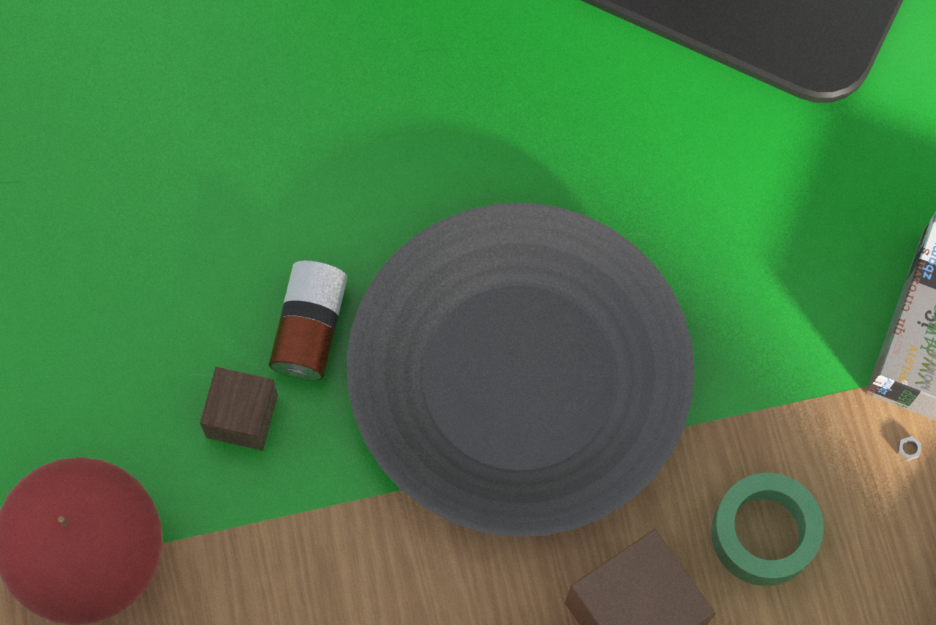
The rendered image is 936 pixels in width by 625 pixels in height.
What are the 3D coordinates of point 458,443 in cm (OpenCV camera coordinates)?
(-0.5, 6.0, 94.6)

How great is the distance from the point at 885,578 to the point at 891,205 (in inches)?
7.14

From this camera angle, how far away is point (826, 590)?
932 millimetres

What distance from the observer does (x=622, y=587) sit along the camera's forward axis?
886mm

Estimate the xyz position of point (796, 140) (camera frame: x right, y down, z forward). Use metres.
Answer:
(0.159, -0.083, 1.000)

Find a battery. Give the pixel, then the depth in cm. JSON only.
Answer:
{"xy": [308, 320], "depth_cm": 94.1}

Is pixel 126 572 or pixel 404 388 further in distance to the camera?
pixel 404 388

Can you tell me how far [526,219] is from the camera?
0.964 m

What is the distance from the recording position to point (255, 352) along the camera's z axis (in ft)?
3.159

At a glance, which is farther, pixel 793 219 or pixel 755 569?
pixel 793 219

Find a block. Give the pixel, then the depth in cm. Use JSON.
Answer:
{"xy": [239, 408], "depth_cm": 92.6}

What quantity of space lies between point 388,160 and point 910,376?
0.266m

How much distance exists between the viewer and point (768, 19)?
100.9cm

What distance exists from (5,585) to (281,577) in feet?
0.401

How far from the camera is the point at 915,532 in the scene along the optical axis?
37.03 inches

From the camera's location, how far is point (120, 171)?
3.248 ft

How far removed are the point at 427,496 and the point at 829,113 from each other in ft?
0.909

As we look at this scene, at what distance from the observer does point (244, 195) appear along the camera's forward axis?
0.987 m
